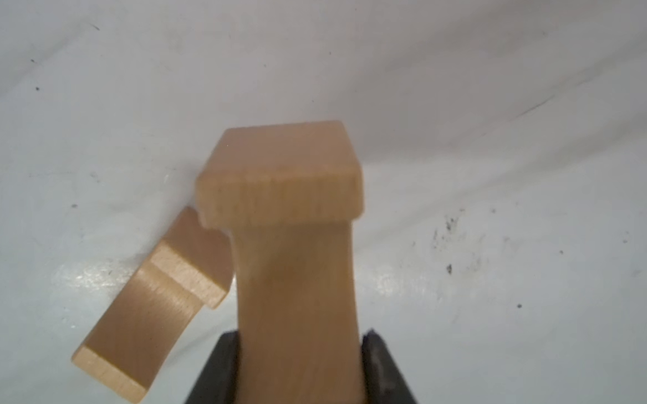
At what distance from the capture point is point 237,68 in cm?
13.6

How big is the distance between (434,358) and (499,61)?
0.125m

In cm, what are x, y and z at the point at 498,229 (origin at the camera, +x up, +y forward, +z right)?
(-0.9, 16.6, 7.3)

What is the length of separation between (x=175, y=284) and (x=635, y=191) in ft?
0.624

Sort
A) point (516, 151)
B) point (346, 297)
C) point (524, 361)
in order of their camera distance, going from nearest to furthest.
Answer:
point (346, 297) < point (516, 151) < point (524, 361)

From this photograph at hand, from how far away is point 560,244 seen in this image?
171 millimetres

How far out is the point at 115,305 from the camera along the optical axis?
14.9 cm

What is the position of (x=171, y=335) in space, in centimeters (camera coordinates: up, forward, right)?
(-4.9, 15.6, -6.2)

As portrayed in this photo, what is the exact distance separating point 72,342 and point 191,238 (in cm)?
8.6

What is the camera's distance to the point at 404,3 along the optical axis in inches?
5.22

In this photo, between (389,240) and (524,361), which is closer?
(389,240)

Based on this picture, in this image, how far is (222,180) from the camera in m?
0.067

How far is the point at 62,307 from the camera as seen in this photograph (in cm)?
16.5

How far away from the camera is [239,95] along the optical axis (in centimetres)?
13.9

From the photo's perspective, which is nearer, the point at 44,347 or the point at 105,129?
the point at 105,129

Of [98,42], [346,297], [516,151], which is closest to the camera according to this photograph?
[346,297]

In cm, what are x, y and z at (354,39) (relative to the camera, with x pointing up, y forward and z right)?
(5.8, 13.6, 1.1)

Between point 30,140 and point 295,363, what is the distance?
13.5cm

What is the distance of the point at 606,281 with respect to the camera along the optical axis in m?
0.178

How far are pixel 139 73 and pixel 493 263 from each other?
16.3 centimetres

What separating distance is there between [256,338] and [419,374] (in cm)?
12.5

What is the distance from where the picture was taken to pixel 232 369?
0.085 m
